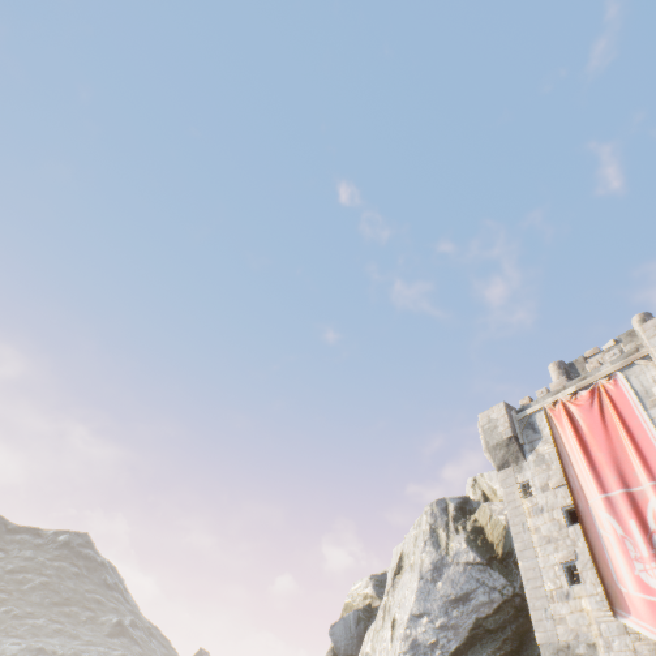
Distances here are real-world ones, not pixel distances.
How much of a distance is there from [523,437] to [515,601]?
667 centimetres

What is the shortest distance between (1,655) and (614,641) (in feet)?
255

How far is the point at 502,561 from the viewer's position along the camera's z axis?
18186mm

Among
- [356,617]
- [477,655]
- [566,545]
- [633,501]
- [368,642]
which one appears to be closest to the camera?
[633,501]

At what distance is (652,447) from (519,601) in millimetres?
8186

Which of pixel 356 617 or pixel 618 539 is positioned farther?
pixel 356 617

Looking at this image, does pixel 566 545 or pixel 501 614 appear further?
pixel 501 614

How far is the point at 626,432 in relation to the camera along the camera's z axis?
1489 cm

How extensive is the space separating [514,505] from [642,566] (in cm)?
494

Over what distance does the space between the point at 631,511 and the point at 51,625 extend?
328 ft

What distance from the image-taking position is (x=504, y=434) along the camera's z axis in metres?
18.7

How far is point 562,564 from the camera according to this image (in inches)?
570

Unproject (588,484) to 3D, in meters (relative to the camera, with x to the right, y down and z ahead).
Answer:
(9.40, 5.76, 14.95)

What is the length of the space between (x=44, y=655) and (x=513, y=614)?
74104 millimetres

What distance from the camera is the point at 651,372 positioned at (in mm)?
15492

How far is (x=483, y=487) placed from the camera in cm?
2383

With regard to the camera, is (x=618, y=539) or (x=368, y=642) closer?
(x=618, y=539)

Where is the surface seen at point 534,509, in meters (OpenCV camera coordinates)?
(8.17, 7.32, 16.32)

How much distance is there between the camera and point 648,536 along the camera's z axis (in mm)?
12772

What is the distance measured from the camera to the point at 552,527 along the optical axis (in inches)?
606

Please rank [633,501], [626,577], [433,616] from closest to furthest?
[626,577] → [633,501] → [433,616]

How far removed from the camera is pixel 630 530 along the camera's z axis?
13196 millimetres

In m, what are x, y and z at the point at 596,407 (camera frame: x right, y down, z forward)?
(10.39, 3.21, 16.25)
